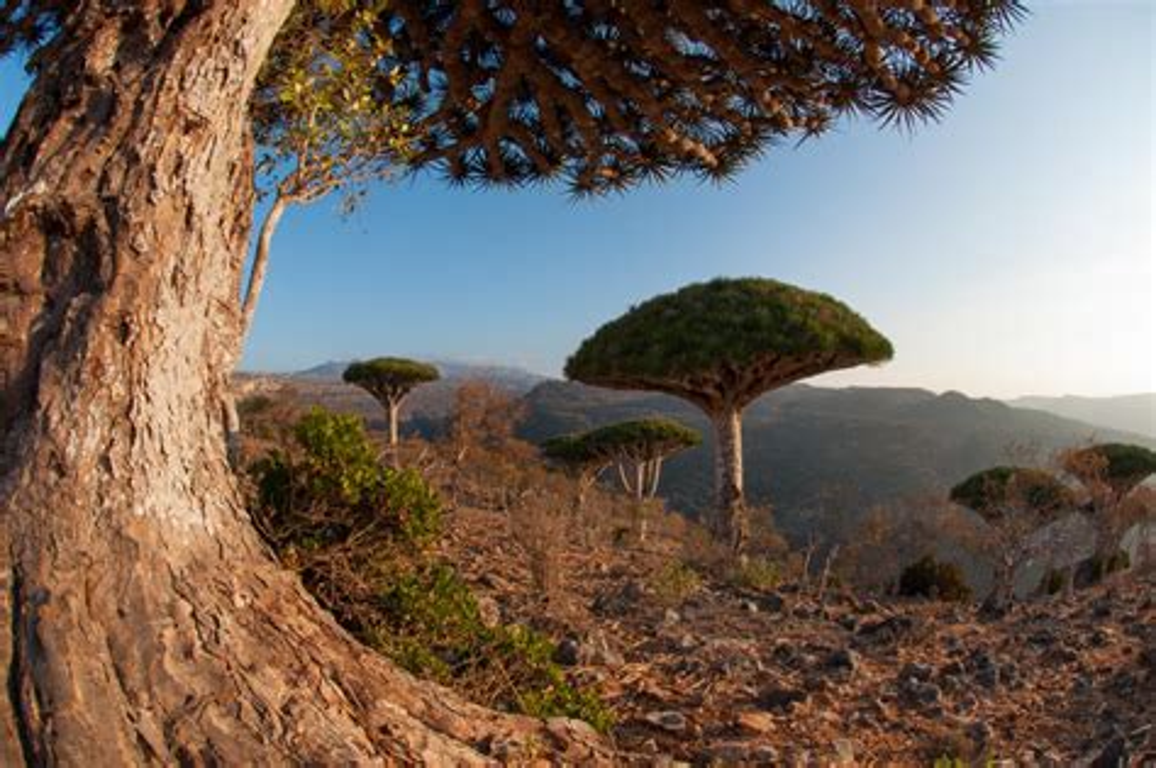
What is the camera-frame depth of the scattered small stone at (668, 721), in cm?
361.3
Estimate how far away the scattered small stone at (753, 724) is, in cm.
369.1
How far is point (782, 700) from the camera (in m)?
4.160
